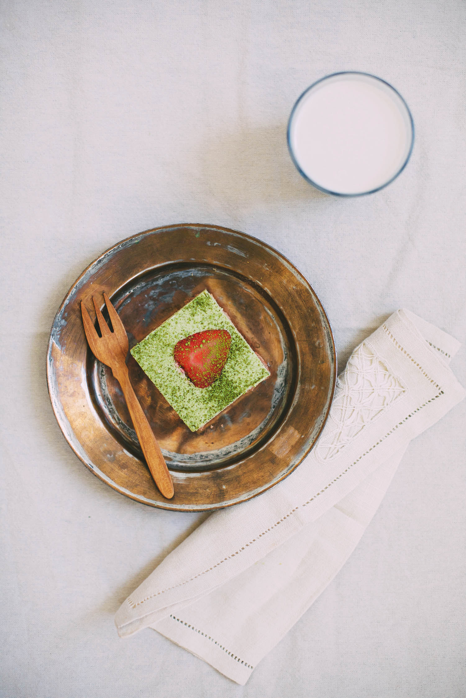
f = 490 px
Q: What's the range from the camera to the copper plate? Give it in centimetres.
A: 32.7
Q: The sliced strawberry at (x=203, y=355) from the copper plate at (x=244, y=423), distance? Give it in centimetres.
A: 5.5
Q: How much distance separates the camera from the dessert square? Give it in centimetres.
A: 31.9
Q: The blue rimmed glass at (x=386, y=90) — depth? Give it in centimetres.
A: 29.6
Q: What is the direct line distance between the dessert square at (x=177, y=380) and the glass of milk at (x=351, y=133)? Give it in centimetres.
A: 18.8
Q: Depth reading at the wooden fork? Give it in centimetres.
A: 31.7
